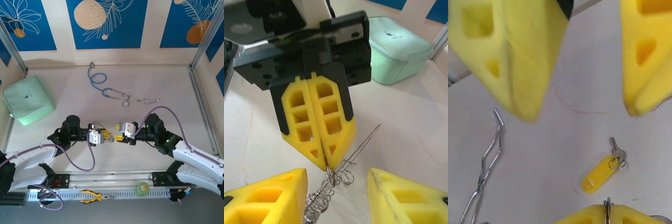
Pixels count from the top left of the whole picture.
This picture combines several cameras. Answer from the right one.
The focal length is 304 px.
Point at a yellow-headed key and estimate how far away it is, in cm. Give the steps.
Position in the image: (602, 171)
Edges: (591, 192), (619, 148)
Span in pixels = sqrt((619 - 591)^2 + (192 - 148)^2) = 52 px
Real span ≈ 5.4 cm
Depth = focal length * real span / span in pixels = 304 * 5.4 / 52 = 31.6 cm
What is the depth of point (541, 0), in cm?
10.9
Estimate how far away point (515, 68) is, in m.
0.087
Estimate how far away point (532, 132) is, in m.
0.433
